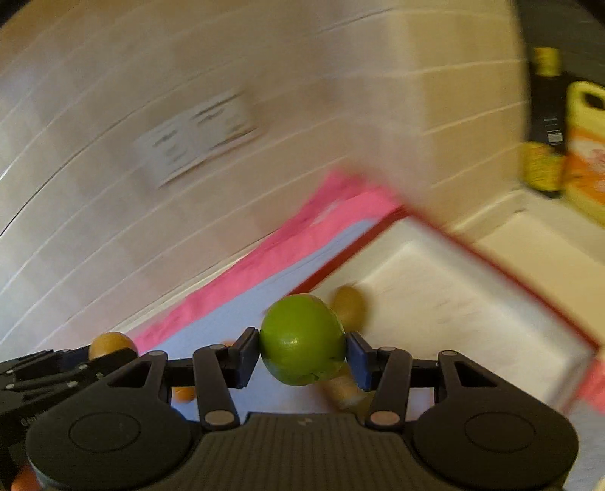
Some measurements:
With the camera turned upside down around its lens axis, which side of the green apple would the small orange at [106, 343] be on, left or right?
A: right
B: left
A: right
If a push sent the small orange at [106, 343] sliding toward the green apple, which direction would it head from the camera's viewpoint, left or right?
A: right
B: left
A: right
